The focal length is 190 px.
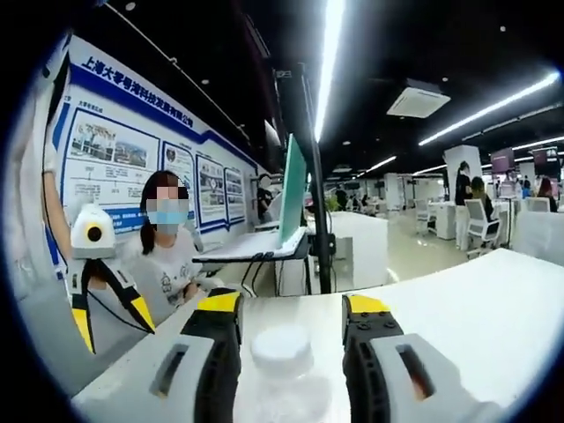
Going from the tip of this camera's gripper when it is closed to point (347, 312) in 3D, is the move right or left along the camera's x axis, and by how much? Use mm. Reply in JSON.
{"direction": "right", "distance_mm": 19}

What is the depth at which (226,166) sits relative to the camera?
3571 millimetres

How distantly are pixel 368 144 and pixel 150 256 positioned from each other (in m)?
5.257

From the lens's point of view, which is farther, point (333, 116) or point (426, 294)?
point (333, 116)

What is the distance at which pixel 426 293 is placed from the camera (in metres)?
0.343

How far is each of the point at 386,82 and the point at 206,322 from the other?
318.4 centimetres

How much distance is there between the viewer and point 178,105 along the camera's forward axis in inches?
75.24

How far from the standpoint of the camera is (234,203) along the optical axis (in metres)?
3.879

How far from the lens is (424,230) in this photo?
3.612m

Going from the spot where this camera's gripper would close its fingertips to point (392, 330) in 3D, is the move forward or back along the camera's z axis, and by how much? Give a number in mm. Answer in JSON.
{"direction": "back", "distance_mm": 64}

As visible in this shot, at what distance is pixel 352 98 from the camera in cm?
265.0

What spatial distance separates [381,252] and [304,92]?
172.2 centimetres

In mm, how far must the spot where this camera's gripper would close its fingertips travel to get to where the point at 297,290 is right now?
1663

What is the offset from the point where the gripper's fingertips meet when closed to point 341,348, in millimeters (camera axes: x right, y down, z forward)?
(74, 173, 118)

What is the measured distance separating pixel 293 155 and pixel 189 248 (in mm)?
676

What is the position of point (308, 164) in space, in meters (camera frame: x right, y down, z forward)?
(0.050, -0.139, 0.505)

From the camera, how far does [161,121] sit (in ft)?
5.333

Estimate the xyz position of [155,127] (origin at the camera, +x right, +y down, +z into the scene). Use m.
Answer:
(-1.558, -0.997, 1.539)

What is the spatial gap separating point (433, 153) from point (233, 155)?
18.024 feet

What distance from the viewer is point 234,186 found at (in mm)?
3960

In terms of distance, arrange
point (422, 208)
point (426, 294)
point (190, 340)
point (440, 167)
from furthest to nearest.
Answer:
point (440, 167)
point (422, 208)
point (426, 294)
point (190, 340)

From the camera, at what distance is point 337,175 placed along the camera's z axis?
4832mm

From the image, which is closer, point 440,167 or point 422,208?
point 422,208

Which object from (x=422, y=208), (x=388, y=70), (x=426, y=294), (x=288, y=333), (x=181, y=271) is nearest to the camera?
(x=288, y=333)

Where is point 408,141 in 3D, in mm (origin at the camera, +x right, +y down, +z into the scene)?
(3145, -1944, 3975)

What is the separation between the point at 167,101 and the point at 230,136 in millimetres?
2113

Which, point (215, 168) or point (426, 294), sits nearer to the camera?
point (426, 294)
